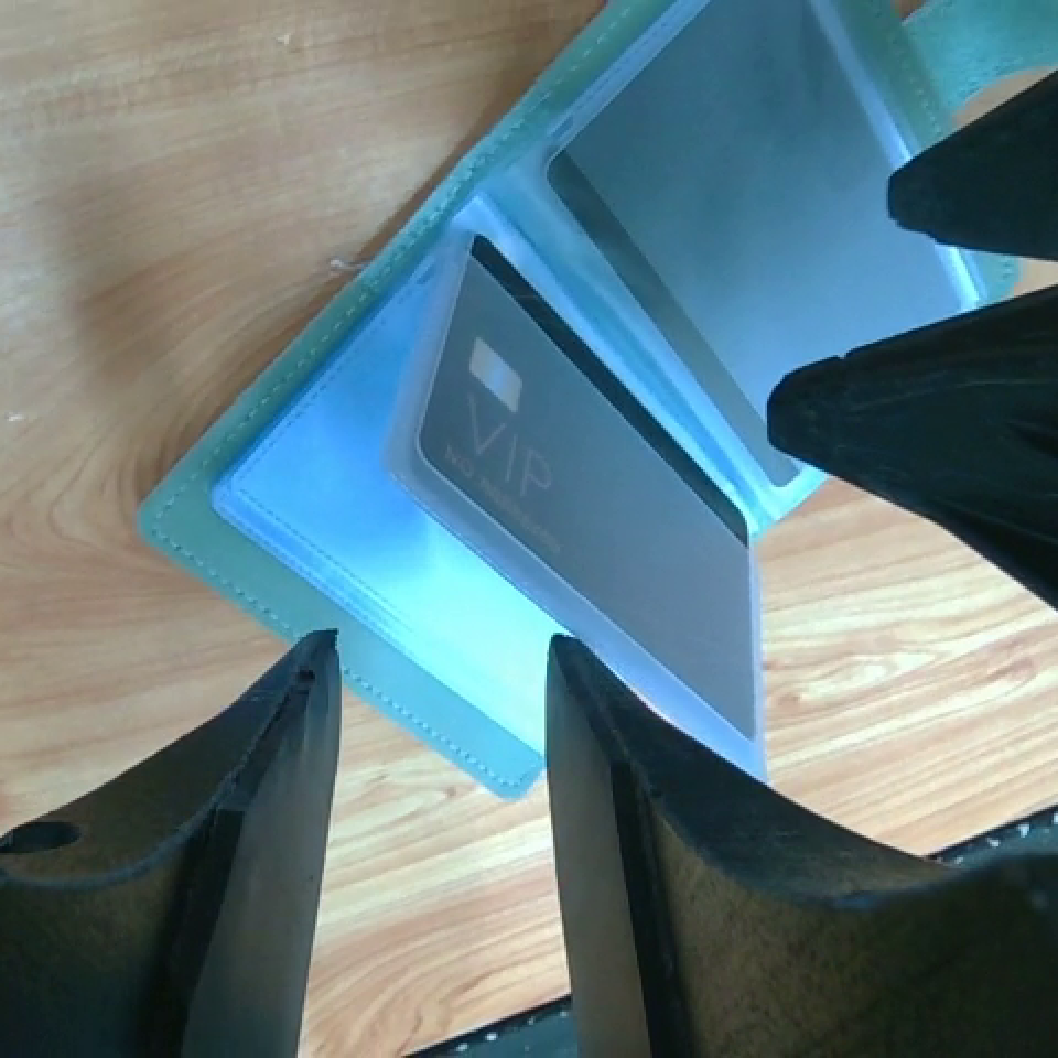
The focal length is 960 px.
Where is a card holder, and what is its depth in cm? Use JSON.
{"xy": [488, 479], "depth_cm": 13.4}
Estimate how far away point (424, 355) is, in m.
0.138
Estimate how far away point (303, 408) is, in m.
0.164
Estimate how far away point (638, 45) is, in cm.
15.8
